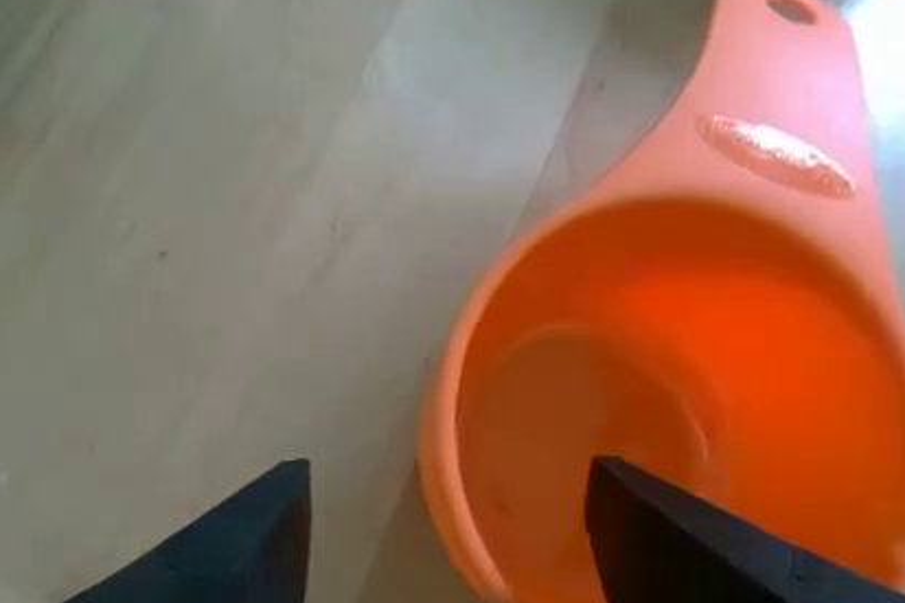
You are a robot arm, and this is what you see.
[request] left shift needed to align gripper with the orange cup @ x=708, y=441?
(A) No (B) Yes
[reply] (A) No
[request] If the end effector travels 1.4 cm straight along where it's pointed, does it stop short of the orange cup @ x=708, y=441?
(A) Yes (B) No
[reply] (A) Yes
